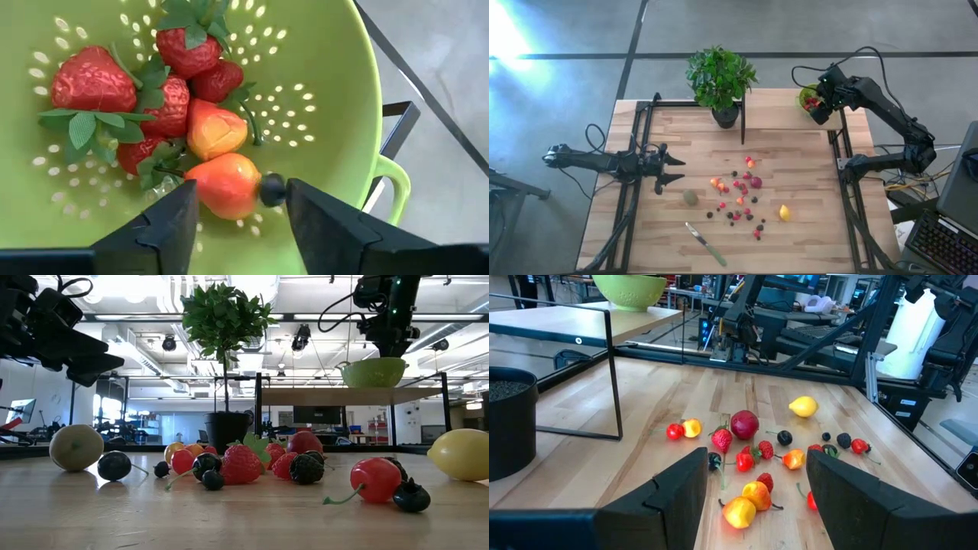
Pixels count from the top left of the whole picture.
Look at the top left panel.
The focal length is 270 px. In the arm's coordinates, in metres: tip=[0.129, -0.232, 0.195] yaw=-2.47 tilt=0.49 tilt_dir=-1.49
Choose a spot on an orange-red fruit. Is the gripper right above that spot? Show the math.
Orange-red fruit: pixel (224, 184)
Where the gripper would land: (237, 190)
Offset right in the image ≈ -0.005 m
Offset up in the image ≈ 0.003 m
Image right, in the arm's axes = (cos(yaw), sin(yaw)) = (cos(-2.47), sin(-2.47)) = (-0.783, -0.622)
Image up, in the arm's axes = (-sin(yaw), cos(yaw)) = (0.622, -0.783)
Move = offset right · image right + offset up · image up = -0.005 · (-0.783, -0.622) + 0.003 · (0.622, -0.783) = (0.006, 0.001) m
Target = tip + move = (0.129, -0.232) + (0.006, 0.001) = (0.135, -0.231) m
Length of the move = √(0.006² + 0.001²) = 0.006 m
Lined up (within 0.02 m)? 0.006 < 0.02, so yes
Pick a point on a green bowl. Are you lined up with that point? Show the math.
Green bowl: pixel (332, 124)
Where the gripper would land: (237, 190)
Offset right in the image ≈ 0.048 m
Offset up in the image ≈ 0.030 m
Image right, in the arm's axes = (cos(yaw), sin(yaw)) = (cos(-2.47), sin(-2.47)) = (-0.783, -0.622)
Image up, in the arm's axes = (-sin(yaw), cos(yaw)) = (0.622, -0.783)
Move = offset right · image right + offset up · image up = 0.048 · (-0.783, -0.622) + 0.030 · (0.622, -0.783) = (-0.019, -0.053) m
Target = tip + move = (0.129, -0.232) + (-0.019, -0.053) = (0.110, -0.285) m
Length of the move = √((-0.019)² + (-0.053)²) = 0.056 m
Lined up (within 0.02 m)? 0.056 ≥ 0.02, so no
